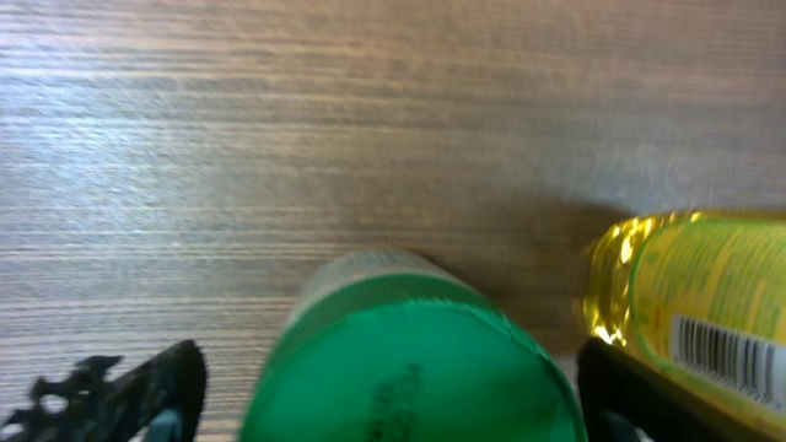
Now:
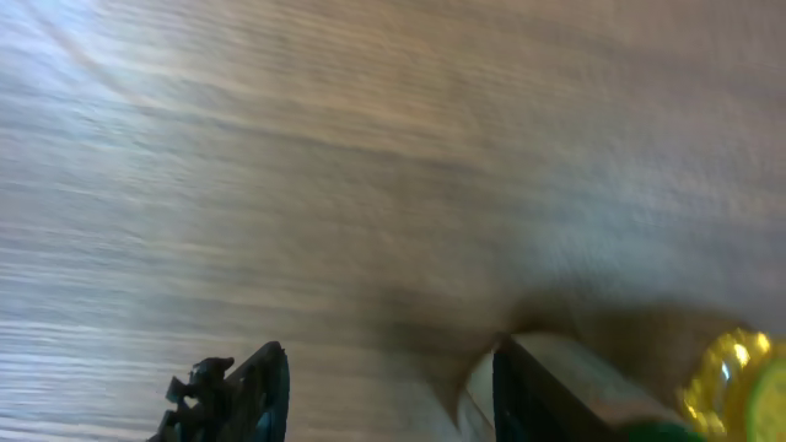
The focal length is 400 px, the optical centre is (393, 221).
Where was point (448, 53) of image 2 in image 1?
out of view
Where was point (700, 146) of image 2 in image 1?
[513, 23]
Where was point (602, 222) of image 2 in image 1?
[418, 121]
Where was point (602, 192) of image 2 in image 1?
[409, 88]
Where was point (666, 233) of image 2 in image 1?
[500, 123]
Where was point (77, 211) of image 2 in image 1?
out of view
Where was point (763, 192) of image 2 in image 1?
[604, 61]
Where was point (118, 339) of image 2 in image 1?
out of view
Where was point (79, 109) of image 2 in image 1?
out of view
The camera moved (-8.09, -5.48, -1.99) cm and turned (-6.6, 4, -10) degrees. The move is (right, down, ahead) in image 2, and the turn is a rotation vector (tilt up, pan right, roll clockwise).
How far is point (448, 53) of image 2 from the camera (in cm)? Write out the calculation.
In image 1: out of view, so can't triangulate
Estimated depth ≈ 14.5 cm
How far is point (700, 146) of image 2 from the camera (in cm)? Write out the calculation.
In image 1: (513, 23)
Lens distortion: small
Without the rotation = (513, 23) rotated by (6.6, -4, 10) degrees = (527, -9)
Shift in x = 527 − 700 = -173 px
Pixels from centre = 527 − 393 = 134 px
Depth = (focal length × move right − pixels from centre × move ahead) ÷ shift = (400 × (-8.09) − 134 × (-1.99)) ÷ (-173) = (-3236 − (-266.66)) ÷ (-173) = -2969.34 ÷ (-173) = 17.2 cm
